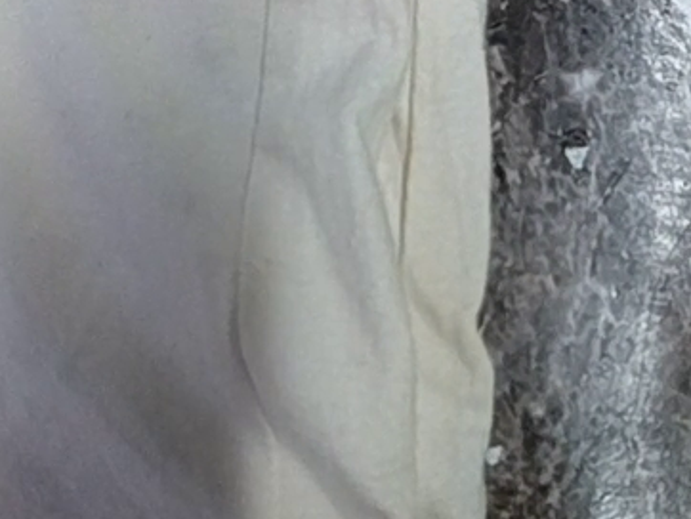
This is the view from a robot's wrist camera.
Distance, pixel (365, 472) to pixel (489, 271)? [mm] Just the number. 35
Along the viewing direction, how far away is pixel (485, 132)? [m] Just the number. 0.094
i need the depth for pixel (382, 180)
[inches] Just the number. 3.7
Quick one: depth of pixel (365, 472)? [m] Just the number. 0.093
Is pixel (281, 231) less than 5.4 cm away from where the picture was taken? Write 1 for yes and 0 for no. 0
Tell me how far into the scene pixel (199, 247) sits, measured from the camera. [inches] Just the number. 3.8
